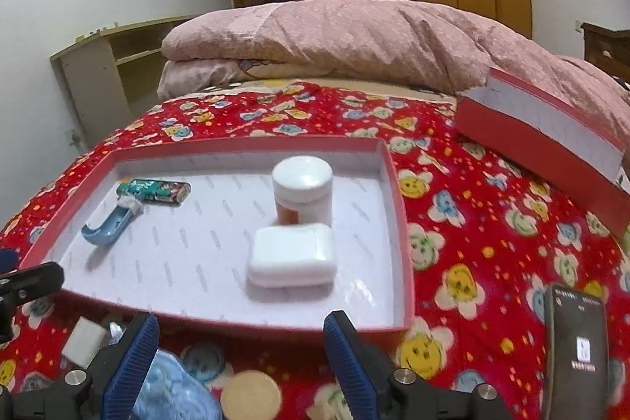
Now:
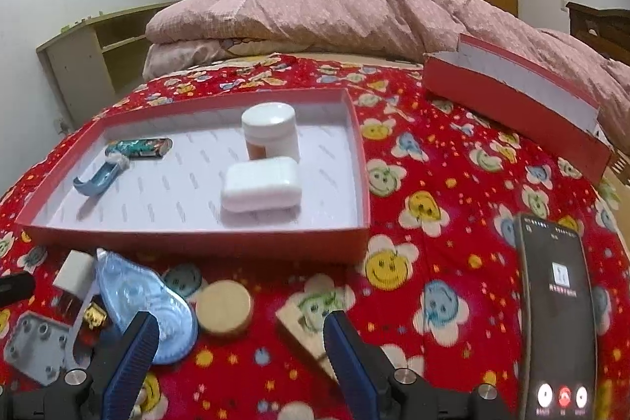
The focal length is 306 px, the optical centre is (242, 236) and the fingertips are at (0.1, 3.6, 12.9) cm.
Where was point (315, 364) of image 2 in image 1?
out of view
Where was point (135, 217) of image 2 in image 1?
[151, 278]
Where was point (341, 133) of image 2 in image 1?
[376, 189]
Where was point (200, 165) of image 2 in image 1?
[222, 219]
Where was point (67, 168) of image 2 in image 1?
[76, 206]
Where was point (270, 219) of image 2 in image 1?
[301, 295]
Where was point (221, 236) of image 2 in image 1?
[252, 328]
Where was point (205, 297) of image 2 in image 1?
[231, 389]
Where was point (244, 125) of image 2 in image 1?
[275, 183]
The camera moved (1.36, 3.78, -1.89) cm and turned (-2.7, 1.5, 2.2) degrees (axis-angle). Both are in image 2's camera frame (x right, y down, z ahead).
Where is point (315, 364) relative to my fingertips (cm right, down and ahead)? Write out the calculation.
Same point in image 1: out of view, so can't triangulate
Depth by eye ≈ 14.0 cm
Right of the camera ≈ 3.7 cm
Down from the camera ≈ 6.4 cm
Offset = (right, down, depth) - fingertips = (3.7, 6.4, 14.0) - (0.1, 3.6, 12.9) = (3.6, 2.8, 1.1) cm
If I closed now, would that point be between the fingertips? no
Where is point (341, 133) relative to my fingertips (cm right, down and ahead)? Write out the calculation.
Same point in image 1: (376, 189)
Lens distortion: too large to triangulate
Depth by eye ≈ 25.4 cm
Right of the camera ≈ 8.9 cm
Down from the camera ≈ -9.2 cm
Offset = (right, down, depth) - fingertips = (8.9, -9.2, 25.4) - (0.1, 3.6, 12.9) = (8.8, -12.8, 12.5) cm
If I closed now, would that point be between the fingertips? no
